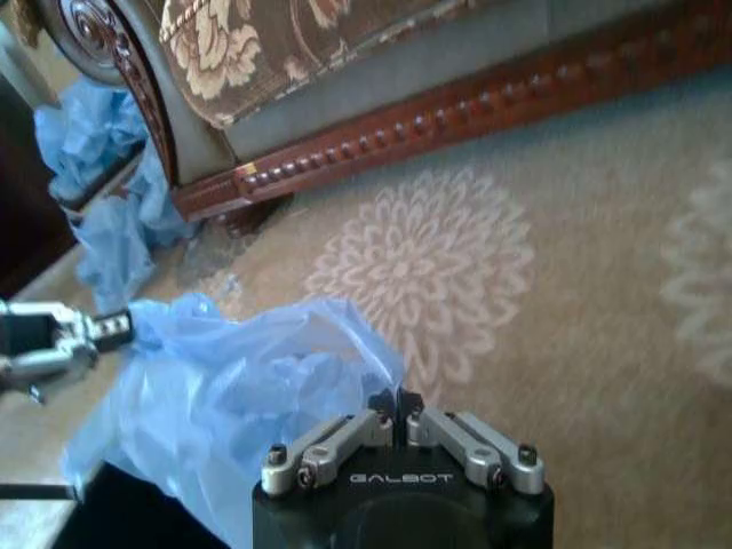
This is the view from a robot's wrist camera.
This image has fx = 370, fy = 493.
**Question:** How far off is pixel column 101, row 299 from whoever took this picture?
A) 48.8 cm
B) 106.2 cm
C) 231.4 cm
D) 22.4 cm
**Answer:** B) 106.2 cm

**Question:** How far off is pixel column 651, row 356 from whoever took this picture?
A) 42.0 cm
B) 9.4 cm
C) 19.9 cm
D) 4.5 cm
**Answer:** A) 42.0 cm

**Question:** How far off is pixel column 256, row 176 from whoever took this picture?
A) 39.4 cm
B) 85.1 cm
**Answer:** B) 85.1 cm

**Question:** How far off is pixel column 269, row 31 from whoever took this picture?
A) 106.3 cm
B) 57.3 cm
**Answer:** B) 57.3 cm

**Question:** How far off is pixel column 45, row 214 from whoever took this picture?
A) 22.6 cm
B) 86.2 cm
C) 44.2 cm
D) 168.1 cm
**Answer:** D) 168.1 cm

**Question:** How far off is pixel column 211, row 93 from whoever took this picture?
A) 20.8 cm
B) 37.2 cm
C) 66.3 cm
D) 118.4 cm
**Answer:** C) 66.3 cm

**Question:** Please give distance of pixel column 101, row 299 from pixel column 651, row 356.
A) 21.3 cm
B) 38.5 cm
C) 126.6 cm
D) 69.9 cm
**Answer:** C) 126.6 cm

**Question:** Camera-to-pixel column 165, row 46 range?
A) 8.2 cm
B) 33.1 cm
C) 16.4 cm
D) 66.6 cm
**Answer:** D) 66.6 cm

